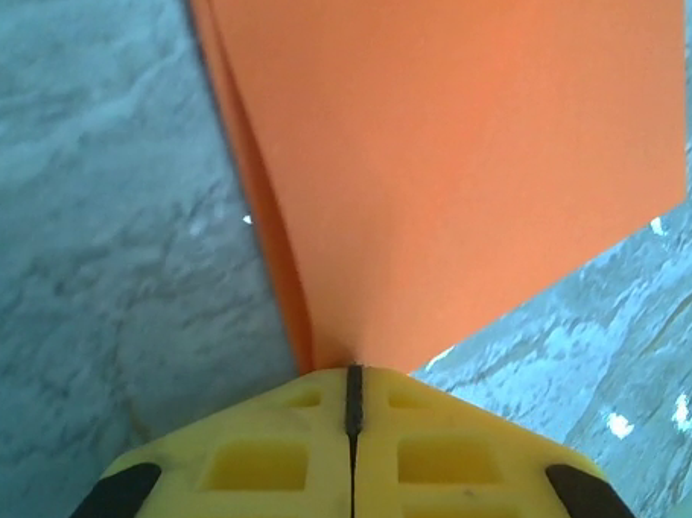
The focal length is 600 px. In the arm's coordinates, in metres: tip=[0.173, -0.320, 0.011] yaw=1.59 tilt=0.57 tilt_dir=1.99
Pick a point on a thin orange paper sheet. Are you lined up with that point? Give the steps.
Thin orange paper sheet: at (446, 64)
Spot straight below the gripper: (344, 396)
Error right in the picture ~ 0.017 m
Error up in the picture ~ 0.052 m
Picture right, in the arm's axes = (cos(yaw), sin(yaw)) = (cos(1.59), sin(1.59)) = (-0.019, 1.000)
Picture up, in the arm's axes = (-sin(yaw), cos(yaw)) = (-1.000, -0.019)
Move = error right * picture right + error up * picture up = 0.017 * (-0.019, 1.000) + 0.052 * (-1.000, -0.019) = (-0.052, 0.016) m
Goal = tip + move = (0.173, -0.320) + (-0.052, 0.016) = (0.121, -0.304) m
Distance to move = sqrt((-0.052)**2 + 0.016**2) = 0.054 m
Lined up (within 0.02 m)? 0.054 >= 0.02, so no
